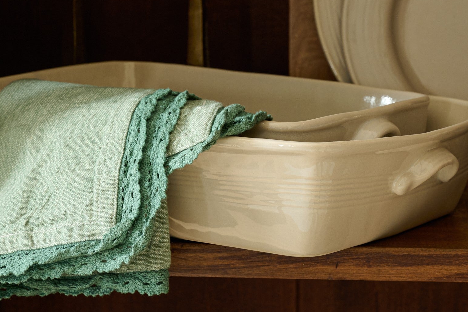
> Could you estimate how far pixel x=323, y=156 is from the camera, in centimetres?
I'd estimate 57.9 cm.
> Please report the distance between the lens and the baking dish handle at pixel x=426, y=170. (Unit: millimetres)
The baking dish handle at pixel x=426, y=170 sits about 609 mm away.
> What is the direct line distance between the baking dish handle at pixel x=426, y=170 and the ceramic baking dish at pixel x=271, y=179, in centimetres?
Estimated: 11.6 cm.
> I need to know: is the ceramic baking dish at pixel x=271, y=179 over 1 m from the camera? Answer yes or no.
no
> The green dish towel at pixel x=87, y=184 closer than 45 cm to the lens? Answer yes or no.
no
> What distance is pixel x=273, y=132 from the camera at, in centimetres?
Somewhere near 61.7 cm.
